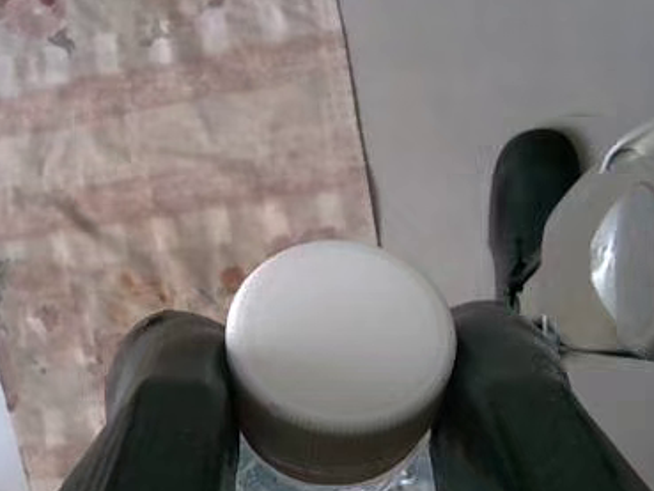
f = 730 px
- Does the camera see the white cap at (337, 334) from a shorter distance than pixel (16, 312)? Return JSON.
- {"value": true}
- Compared to pixel (358, 417), how much farther from the lens is the patterned rug at (135, 119) (cm)? Return JSON.
- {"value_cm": 59.4}
- How far does pixel (653, 192) lie from the point of view of this shot (cm)? Return JSON.
- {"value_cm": 27.3}
- Does pixel (479, 75) or pixel (121, 420) sit farther from the camera? Return JSON.
- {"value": "pixel (479, 75)"}
- How far away does pixel (220, 149) sit from the point where this was shot (cm)? Return JSON.
- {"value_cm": 66.6}
- How much distance separates the camera from pixel (124, 300) (cm)? Return JSON.
- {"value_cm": 69.5}
